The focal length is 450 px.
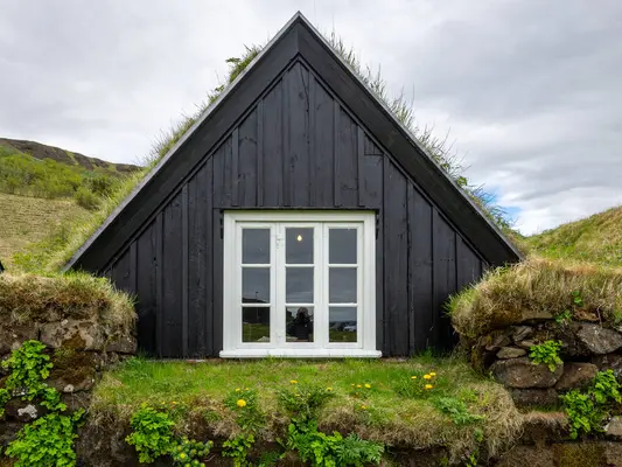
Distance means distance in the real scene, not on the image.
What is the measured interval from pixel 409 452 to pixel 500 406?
2.93 ft

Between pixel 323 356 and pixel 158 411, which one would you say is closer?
pixel 158 411

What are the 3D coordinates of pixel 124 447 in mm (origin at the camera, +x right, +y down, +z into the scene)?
(-1589, 1822, 3798)

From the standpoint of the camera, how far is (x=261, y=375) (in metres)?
4.74

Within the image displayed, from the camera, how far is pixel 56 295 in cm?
401

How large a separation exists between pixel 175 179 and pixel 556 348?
4.35m

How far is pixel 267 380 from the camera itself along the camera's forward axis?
4564 millimetres

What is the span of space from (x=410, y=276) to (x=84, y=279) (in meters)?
3.60

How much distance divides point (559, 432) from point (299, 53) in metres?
4.86

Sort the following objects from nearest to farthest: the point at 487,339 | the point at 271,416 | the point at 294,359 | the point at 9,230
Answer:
the point at 271,416, the point at 487,339, the point at 294,359, the point at 9,230

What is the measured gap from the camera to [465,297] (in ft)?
15.9

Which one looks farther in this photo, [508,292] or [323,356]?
[323,356]

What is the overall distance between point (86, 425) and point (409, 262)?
3.77 metres

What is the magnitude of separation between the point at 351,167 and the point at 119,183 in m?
3.83

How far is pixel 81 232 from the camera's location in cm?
553

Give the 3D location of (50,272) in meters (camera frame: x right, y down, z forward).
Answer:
(-2.83, 0.42, 4.84)

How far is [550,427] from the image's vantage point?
4027 millimetres

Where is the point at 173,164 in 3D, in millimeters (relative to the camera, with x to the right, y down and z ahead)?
(-1618, -816, 5250)

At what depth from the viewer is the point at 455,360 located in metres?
5.15

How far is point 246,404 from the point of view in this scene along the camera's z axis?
12.4 feet

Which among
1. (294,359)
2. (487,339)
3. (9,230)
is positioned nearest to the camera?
(487,339)

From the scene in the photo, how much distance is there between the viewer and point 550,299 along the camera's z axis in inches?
168
